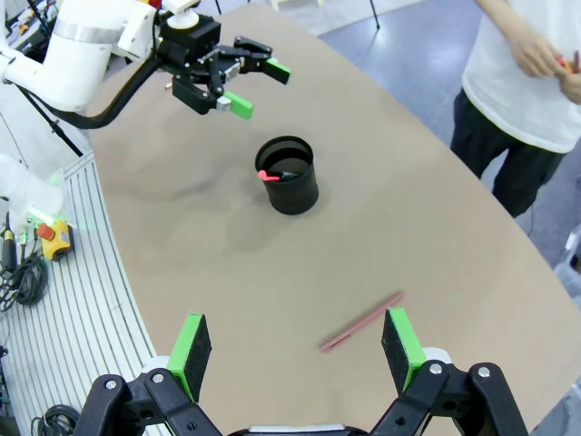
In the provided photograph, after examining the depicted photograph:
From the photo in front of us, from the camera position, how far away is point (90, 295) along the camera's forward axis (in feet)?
2.194

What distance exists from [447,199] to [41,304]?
967 millimetres

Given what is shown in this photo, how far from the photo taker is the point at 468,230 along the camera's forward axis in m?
0.467

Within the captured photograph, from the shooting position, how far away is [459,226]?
47.2 centimetres

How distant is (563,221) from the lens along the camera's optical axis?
4.247 feet

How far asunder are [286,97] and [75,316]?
69.8 cm

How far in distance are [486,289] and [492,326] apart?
0.189 ft

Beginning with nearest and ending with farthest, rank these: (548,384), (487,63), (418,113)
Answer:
(548,384) → (487,63) → (418,113)

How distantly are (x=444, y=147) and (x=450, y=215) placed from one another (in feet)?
0.444

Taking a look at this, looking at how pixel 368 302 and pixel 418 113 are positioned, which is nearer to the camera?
pixel 368 302

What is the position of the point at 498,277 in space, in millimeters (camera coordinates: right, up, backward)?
(318, -78, -429)

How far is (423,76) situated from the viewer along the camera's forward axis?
1890 mm

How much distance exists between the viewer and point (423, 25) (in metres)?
2.124

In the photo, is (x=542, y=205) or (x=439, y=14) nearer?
(x=542, y=205)

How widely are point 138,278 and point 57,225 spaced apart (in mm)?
400

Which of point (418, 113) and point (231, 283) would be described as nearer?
point (231, 283)

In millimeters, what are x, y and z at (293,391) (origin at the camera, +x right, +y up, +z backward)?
(4, -228, -414)

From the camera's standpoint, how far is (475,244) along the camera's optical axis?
0.456 m

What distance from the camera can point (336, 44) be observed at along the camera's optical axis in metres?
2.124

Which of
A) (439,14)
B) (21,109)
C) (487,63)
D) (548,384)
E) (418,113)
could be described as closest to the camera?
(548,384)

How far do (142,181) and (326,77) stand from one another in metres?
0.433

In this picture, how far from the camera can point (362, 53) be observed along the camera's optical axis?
2048mm

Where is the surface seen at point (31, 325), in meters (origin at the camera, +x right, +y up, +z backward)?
(-0.694, -0.265, -0.655)
